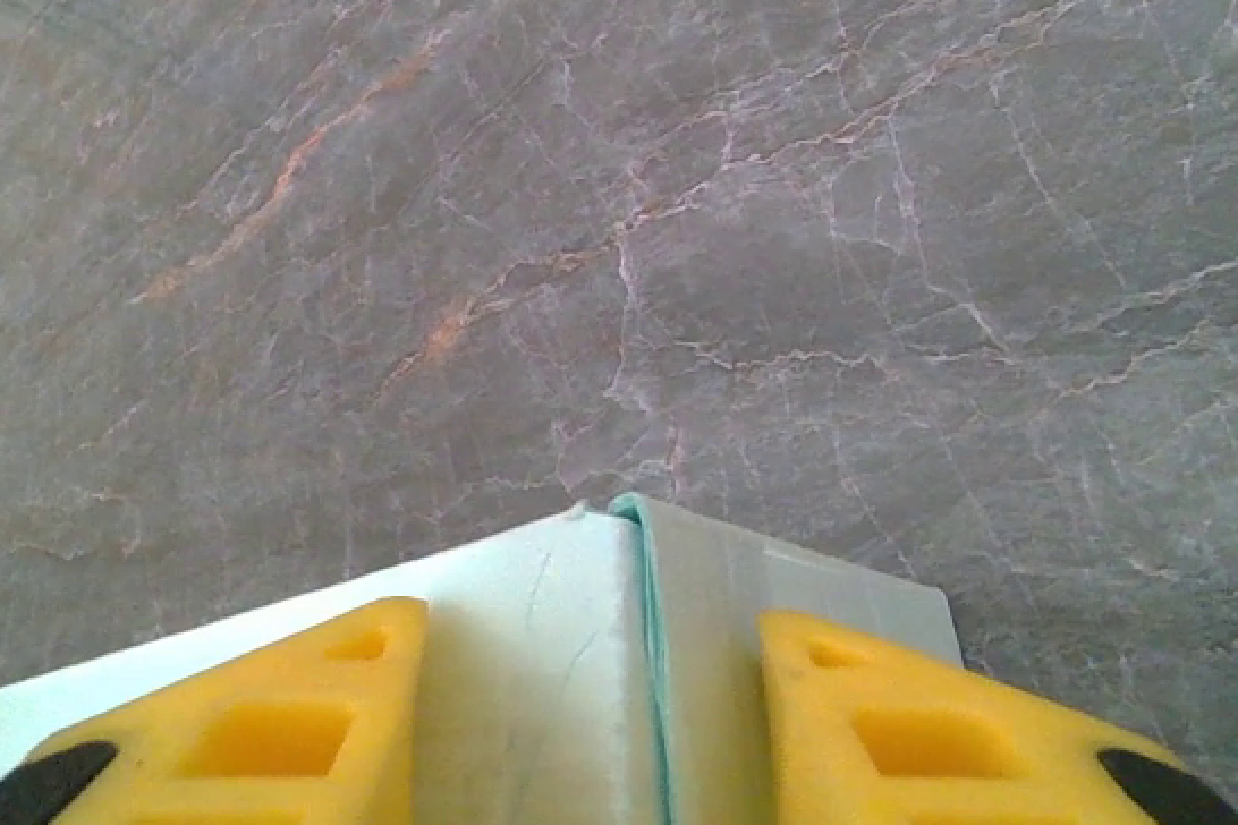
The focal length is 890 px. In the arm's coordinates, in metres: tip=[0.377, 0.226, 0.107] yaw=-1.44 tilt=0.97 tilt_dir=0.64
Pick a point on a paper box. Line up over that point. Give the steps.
Paper box: at (540, 651)
Where the gripper would land: (609, 650)
Gap right in the picture ≈ 0.001 m
Gap up in the picture ≈ 0.000 m
Picture right, in the arm's axes = (cos(yaw), sin(yaw)) = (cos(-1.44), sin(-1.44)) = (0.130, -0.991)
Picture up, in the arm's axes = (-sin(yaw), cos(yaw)) = (0.991, 0.130)
Move = gap right × picture right + gap up × picture up = 0.001 × (0.130, -0.991) + 0.000 × (0.991, 0.130) = (0.000, -0.001) m
Goal = tip + move = (0.377, 0.226) + (0.000, -0.001) = (0.377, 0.225) m
Length of the move = √(0.000² + (-0.001)²) = 0.001 m
Lined up to begin with (within 0.02 m)? 0.001 < 0.02, so yes
